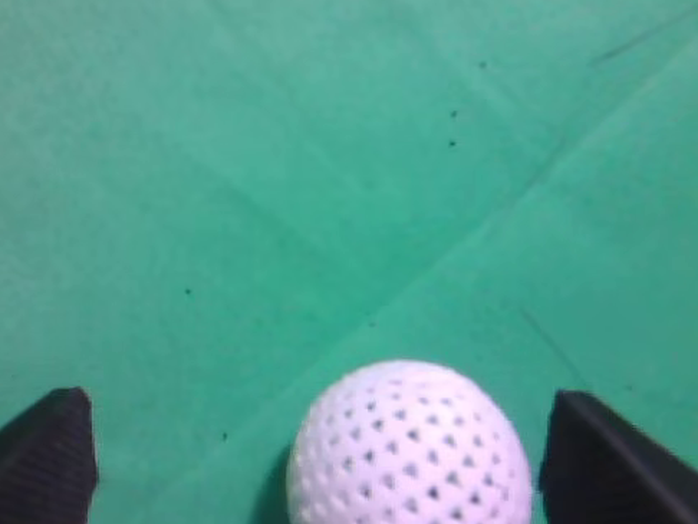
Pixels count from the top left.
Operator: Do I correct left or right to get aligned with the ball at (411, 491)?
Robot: Right.
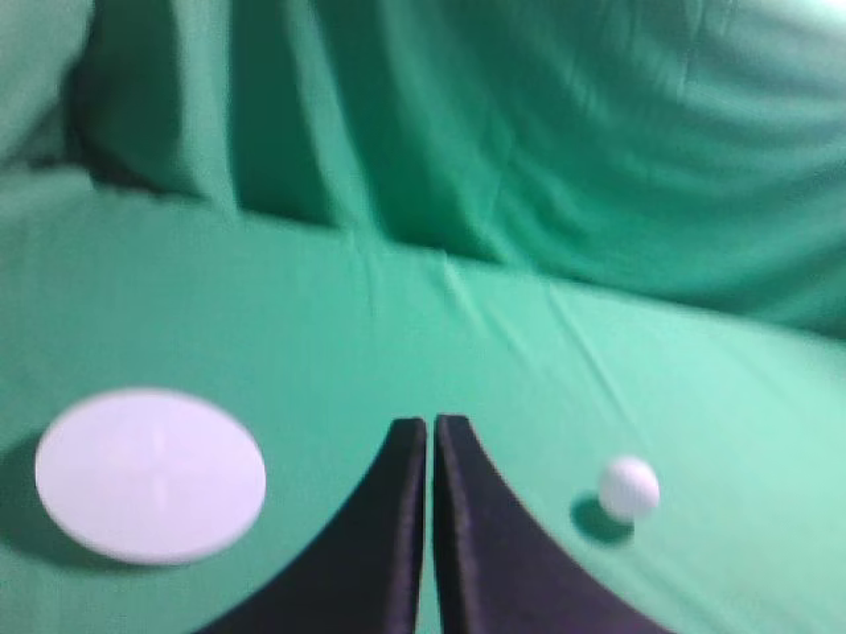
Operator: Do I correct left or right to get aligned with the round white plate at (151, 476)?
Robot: Left.
